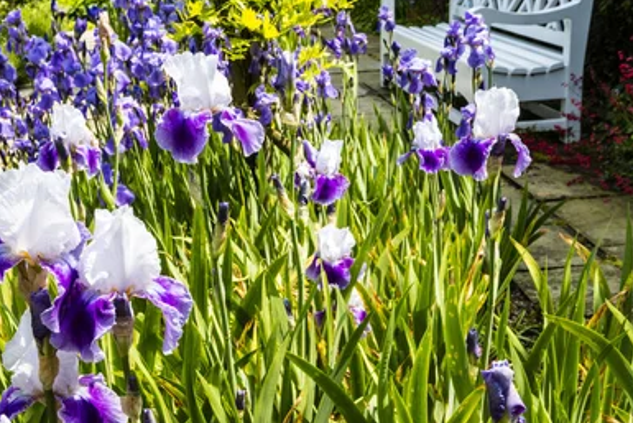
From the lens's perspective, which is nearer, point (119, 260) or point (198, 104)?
point (119, 260)

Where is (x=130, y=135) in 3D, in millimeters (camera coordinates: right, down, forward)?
(-629, -256, 3121)

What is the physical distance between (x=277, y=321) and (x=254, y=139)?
17.4 inches

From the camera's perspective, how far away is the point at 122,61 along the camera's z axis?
3.46m

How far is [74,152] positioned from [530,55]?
3.74 metres

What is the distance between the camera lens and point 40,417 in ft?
5.79

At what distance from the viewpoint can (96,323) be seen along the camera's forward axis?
104 centimetres

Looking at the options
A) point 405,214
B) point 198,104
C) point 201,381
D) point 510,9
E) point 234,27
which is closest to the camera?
point 201,381

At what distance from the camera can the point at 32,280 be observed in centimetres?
109

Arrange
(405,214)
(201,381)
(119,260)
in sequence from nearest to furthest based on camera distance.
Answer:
1. (119,260)
2. (201,381)
3. (405,214)

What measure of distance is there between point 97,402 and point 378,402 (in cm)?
69

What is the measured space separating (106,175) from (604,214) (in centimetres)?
232

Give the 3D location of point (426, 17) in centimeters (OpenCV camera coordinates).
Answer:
(107, -189, 916)

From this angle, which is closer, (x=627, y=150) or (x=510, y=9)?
(x=627, y=150)

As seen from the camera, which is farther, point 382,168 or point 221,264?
point 382,168

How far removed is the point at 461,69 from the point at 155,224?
316 centimetres

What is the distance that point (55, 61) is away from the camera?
3382 millimetres

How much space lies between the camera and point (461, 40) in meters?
3.25

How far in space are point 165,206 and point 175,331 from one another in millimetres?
1651

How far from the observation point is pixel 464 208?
312cm

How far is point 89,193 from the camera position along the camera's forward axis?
3.06 metres

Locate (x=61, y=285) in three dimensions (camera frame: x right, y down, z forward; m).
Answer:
(-0.30, 0.09, 1.07)

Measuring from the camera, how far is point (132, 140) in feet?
10.3
